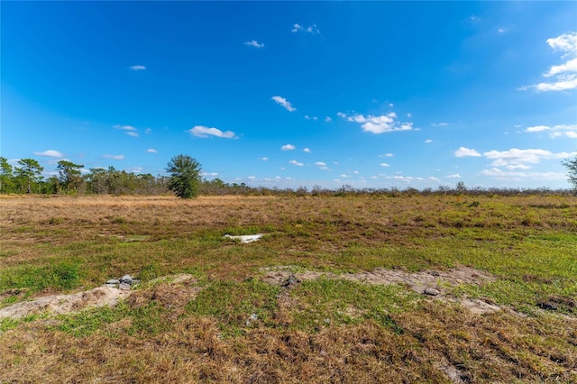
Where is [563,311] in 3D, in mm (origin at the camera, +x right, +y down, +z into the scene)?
(4756, 2063, 4176)

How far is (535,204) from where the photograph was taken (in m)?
25.6

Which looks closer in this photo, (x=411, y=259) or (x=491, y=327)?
(x=491, y=327)

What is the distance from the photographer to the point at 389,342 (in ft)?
10.9

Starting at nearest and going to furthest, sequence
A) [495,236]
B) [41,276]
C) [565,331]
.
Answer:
[565,331] → [41,276] → [495,236]

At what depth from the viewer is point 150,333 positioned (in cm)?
348

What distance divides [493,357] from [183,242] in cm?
905

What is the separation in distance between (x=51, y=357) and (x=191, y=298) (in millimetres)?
1933

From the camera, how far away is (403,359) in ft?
9.98

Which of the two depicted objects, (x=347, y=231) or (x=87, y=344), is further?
(x=347, y=231)

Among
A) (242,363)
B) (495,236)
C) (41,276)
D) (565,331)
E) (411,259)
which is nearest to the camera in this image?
(242,363)

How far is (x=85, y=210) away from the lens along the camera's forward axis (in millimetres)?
19344

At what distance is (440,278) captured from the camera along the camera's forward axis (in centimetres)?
586

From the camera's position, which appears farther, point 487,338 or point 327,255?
point 327,255

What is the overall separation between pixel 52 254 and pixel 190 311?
6725 mm

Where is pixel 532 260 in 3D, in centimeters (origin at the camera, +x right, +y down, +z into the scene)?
(712, 199, 706)

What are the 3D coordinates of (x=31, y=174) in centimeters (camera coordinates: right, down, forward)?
(-6324, -432, 5941)

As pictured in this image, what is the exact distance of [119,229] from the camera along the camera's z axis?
40.6 feet

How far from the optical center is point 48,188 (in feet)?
201

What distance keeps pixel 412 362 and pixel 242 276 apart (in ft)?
12.6

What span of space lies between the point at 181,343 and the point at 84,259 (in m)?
5.69

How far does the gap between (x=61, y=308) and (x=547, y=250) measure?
1323 cm

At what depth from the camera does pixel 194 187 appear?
119 ft
